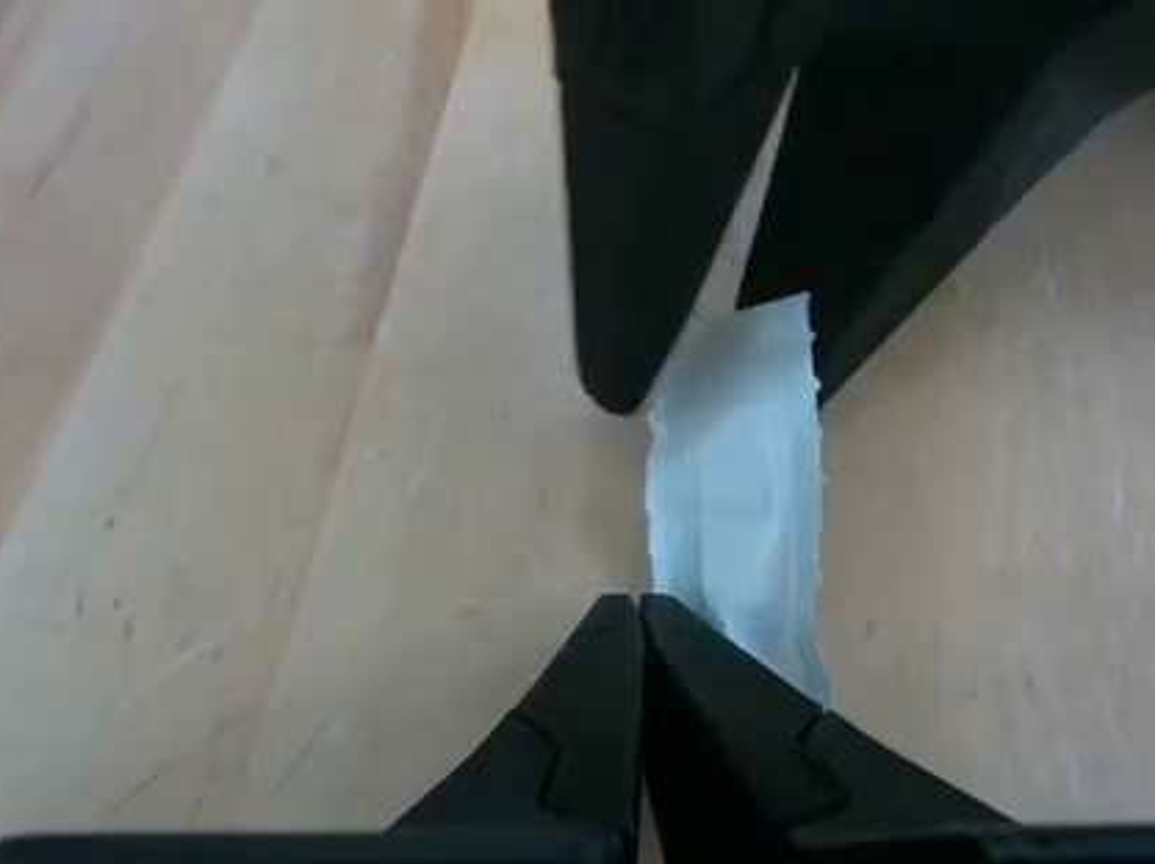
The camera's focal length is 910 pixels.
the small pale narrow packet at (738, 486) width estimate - 1.8 cm
